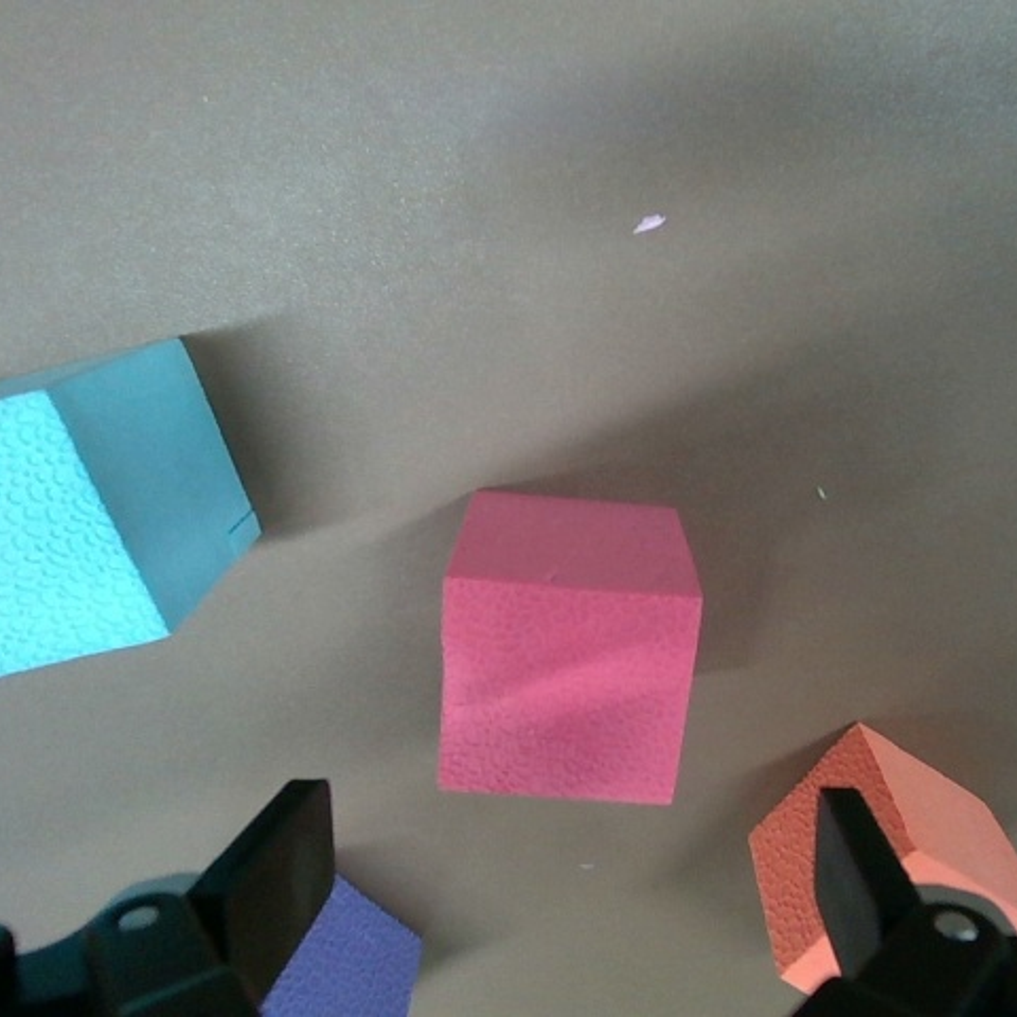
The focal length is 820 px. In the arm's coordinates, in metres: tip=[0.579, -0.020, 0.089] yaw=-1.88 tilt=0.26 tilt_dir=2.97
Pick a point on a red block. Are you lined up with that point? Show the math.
Red block: pixel (566, 676)
Where the gripper would land: (578, 721)
Error right in the image ≈ -0.003 m
Error up in the image ≈ 0.013 m
Image right, in the arm's axes = (cos(yaw), sin(yaw)) = (cos(-1.88), sin(-1.88)) = (-0.304, -0.953)
Image up, in the arm's axes = (-sin(yaw), cos(yaw)) = (0.953, -0.304)
Move = error right × image right + error up × image up = -0.003 × (-0.304, -0.953) + 0.013 × (0.953, -0.304) = (0.013, -0.001) m
Goal = tip + move = (0.579, -0.020) + (0.013, -0.001) = (0.592, -0.021) m
Distance to move = √(0.013² + (-0.001)²) = 0.013 m
Lined up (within 0.02 m)? 0.013 < 0.02, so yes
